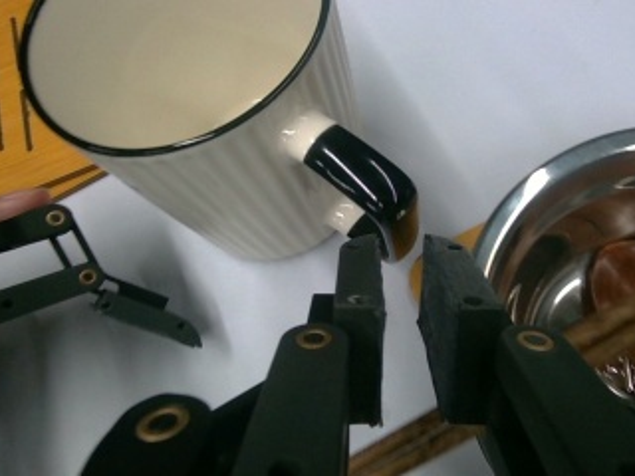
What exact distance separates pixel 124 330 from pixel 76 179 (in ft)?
0.276

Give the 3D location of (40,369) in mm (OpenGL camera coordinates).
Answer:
(-122, -59, -203)

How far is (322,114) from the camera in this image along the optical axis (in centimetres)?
10.1

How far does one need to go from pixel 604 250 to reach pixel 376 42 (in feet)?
0.485

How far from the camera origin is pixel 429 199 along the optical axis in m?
0.187

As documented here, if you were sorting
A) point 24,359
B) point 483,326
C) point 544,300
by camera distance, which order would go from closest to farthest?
1. point 483,326
2. point 544,300
3. point 24,359

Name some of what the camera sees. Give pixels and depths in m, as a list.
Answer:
- mug (205,127): 0.088 m

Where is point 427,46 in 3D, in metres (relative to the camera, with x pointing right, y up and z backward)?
(0.056, 0.097, -0.213)

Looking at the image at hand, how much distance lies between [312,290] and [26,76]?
0.119 metres

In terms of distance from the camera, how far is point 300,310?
184 mm

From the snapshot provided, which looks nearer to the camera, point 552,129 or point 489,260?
point 489,260

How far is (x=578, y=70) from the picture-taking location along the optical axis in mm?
192

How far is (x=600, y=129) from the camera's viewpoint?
0.181m

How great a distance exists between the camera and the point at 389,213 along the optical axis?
87 millimetres

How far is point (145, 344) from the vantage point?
0.641 feet

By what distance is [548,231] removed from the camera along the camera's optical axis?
139mm

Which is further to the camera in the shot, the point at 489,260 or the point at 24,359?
the point at 24,359

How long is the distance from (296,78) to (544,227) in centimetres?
9.8
